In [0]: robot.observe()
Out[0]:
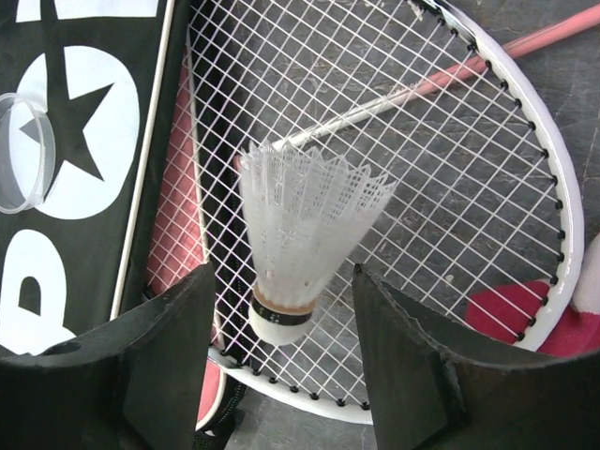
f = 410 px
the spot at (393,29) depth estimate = 18cm
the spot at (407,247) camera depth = 19cm
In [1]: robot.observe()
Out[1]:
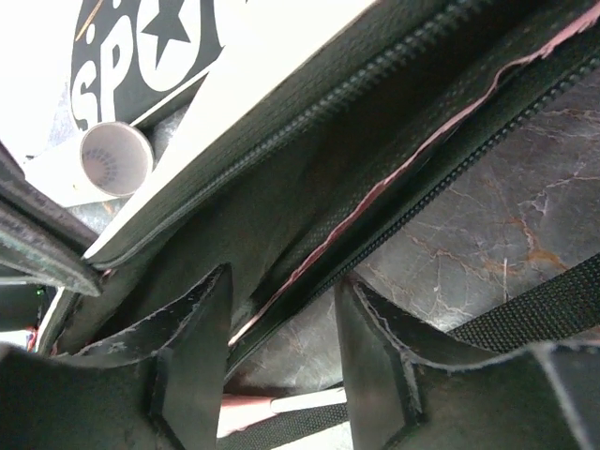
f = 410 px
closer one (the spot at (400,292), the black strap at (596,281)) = the black strap at (596,281)
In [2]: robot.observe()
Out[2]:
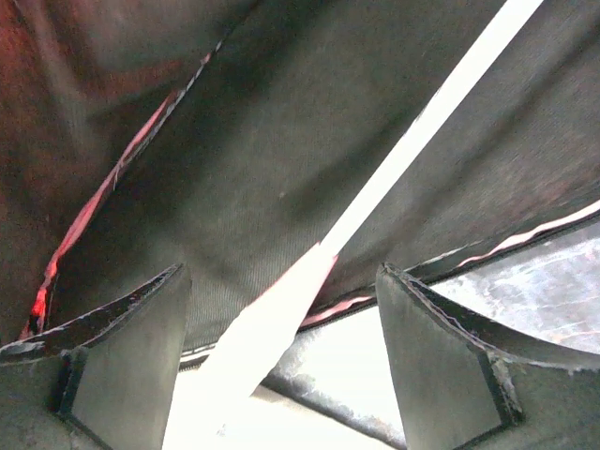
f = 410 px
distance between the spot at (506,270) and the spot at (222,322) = 16cm
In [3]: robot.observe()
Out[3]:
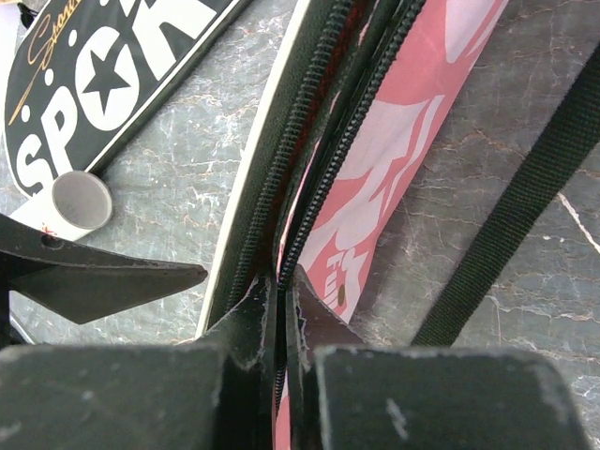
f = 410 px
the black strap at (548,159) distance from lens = 22cm
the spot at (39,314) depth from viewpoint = 55cm
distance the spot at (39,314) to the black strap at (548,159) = 61cm
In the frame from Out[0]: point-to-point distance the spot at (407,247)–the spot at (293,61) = 11cm
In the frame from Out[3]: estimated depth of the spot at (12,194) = 60cm
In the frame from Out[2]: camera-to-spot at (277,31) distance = 19cm
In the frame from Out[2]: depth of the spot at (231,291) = 23cm
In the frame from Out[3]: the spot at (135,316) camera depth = 43cm
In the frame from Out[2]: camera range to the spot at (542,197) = 15cm
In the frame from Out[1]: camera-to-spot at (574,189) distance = 15cm
